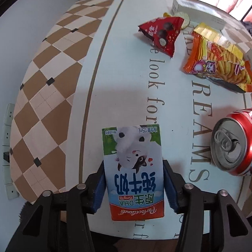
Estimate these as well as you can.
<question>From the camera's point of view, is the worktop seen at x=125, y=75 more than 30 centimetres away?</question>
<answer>No</answer>
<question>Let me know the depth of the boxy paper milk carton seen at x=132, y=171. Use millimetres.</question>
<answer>90 millimetres</answer>
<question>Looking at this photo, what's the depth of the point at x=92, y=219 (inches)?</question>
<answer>4.7 inches</answer>
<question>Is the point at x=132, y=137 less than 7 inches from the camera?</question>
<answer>Yes</answer>
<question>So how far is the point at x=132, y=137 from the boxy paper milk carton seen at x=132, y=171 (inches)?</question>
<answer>1.0 inches</answer>
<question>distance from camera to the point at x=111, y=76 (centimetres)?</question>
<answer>14.3 centimetres</answer>
